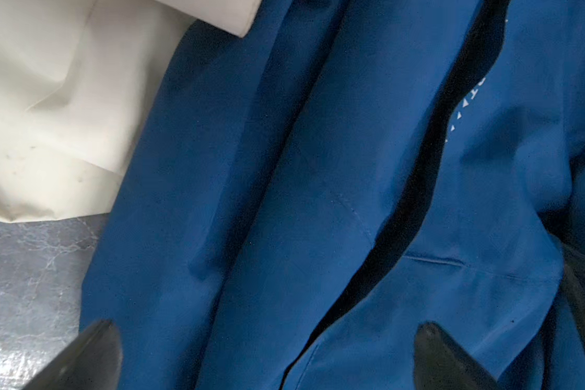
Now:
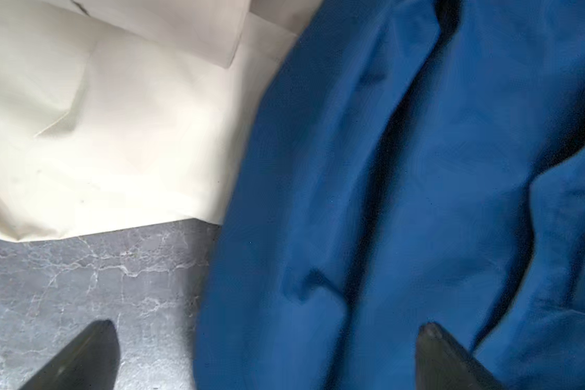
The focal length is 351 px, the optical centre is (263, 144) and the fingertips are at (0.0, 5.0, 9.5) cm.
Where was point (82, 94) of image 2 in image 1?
[77, 66]
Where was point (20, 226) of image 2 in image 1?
[14, 206]
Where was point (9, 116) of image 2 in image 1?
out of view
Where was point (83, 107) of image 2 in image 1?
[79, 80]
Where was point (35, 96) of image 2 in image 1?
[26, 65]
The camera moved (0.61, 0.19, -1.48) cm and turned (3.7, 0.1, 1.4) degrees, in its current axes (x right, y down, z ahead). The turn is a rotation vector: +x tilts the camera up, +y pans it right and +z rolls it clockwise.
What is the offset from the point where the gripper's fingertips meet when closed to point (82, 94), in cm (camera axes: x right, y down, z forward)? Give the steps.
Match in image 1: (77, 66)
Lens distortion: small
Corrected for the turn = (77, 66) rotated by (-3.7, -0.1, -1.4) degrees = (77, 94)
Shift in x = 77 − 82 = -5 px, too small to triangulate
Depth by eye ≈ 15.9 cm
Right of the camera ≈ -8.2 cm
Down from the camera ≈ -2.1 cm
Offset = (right, down, depth) − fingertips = (-8.2, -2.1, 15.9) − (0.0, 5.0, 9.5) = (-8.2, -7.1, 6.4) cm
Would the fingertips close on that exact spot? no
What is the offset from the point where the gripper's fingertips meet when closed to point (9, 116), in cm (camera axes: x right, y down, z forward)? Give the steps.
Match in image 1: out of view, so can't triangulate
Depth by eye ≈ 16.7 cm
Right of the camera = (x − centre x) × depth / focal length = (9 − 263) × 16.7 / 351 = -12.1 cm
Down from the camera = (y − centre y) × depth / focal length = (116 − 144) × 16.7 / 351 = -1.3 cm
Offset = (right, down, depth) − fingertips = (-12.1, -1.3, 16.7) − (0.0, 5.0, 9.5) = (-12.1, -6.3, 7.2) cm
Would the fingertips close on that exact spot? no
